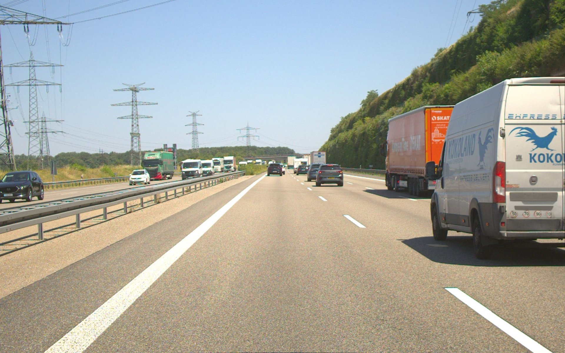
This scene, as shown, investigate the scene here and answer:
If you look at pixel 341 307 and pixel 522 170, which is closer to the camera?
pixel 341 307

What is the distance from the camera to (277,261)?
1576 cm

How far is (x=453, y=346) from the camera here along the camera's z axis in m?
8.51

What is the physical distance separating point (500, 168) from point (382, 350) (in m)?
7.13

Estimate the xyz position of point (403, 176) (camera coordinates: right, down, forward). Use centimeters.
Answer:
(675, 22, 5524)

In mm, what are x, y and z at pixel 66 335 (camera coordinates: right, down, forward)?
(-1915, 1449, 9036)

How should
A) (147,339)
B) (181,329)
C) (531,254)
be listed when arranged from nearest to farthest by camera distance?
(147,339), (181,329), (531,254)

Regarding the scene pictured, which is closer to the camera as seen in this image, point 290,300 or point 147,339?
point 147,339

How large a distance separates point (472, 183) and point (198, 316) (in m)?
7.97

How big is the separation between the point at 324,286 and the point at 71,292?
10.4ft

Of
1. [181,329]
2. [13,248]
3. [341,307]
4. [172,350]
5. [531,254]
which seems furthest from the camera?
[13,248]

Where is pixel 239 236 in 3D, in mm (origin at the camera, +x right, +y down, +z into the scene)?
(-859, 1311, 20822)

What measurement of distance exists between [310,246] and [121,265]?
4.59 m

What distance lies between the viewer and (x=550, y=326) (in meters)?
9.53

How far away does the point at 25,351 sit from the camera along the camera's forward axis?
825 centimetres

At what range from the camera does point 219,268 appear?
48.5 ft

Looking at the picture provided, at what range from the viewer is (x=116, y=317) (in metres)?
10.0

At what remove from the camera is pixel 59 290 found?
12.1 m

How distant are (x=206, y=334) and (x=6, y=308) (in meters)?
2.67

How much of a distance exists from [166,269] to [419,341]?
6.49 meters

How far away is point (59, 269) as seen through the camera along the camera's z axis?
573 inches

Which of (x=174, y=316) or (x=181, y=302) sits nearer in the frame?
(x=174, y=316)

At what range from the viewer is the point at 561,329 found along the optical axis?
30.6ft
